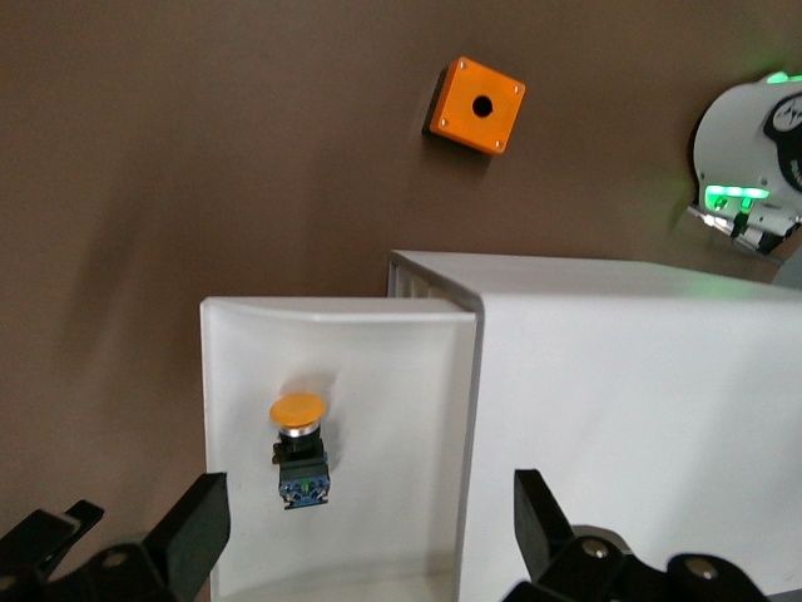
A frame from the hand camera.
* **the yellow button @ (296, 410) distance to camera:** 0.333 m
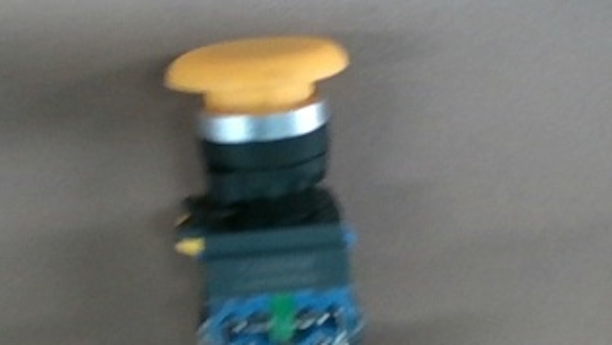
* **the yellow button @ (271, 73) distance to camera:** 0.170 m
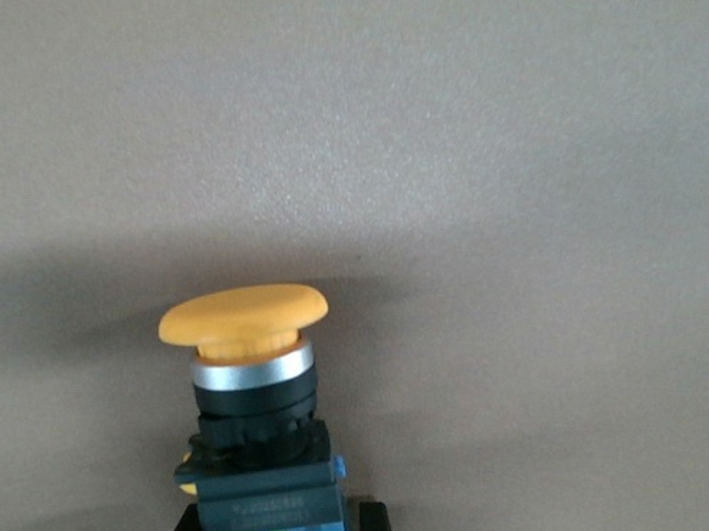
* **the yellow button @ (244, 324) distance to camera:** 0.131 m
